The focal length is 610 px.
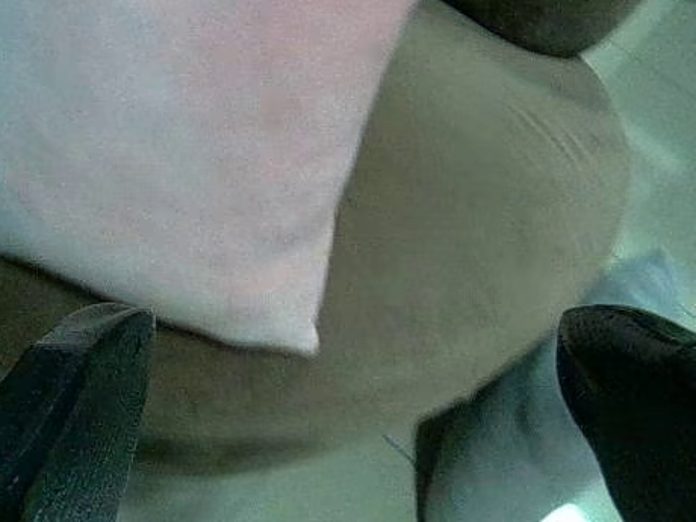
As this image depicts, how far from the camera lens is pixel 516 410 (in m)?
0.622

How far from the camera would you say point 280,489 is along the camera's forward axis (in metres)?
0.786

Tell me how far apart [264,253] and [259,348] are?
0.119 meters

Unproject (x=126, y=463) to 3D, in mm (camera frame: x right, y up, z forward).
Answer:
(-34, -31, 90)

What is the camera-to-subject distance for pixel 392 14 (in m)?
0.292

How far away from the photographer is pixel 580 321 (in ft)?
0.330

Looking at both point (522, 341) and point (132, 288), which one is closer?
point (132, 288)

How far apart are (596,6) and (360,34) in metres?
0.520

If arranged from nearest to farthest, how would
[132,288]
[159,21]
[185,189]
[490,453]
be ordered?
[159,21]
[185,189]
[132,288]
[490,453]

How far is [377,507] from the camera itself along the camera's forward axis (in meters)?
0.802

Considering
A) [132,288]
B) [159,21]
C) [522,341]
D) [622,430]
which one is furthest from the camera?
[522,341]

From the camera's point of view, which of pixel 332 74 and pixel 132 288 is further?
pixel 132 288

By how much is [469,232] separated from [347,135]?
249 mm

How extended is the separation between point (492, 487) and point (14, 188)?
0.552 m

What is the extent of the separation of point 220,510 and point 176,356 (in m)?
0.399

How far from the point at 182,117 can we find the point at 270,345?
20.6 cm

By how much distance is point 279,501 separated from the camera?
77.8 cm

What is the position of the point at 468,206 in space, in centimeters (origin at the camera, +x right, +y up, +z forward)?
(10.7, 4.8, 56.3)

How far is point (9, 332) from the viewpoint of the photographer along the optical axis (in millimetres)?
436

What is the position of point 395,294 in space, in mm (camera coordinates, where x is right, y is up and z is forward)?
(38, -28, 505)

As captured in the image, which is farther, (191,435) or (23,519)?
(191,435)

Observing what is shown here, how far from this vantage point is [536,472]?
61.3cm

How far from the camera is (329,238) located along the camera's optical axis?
0.397 metres
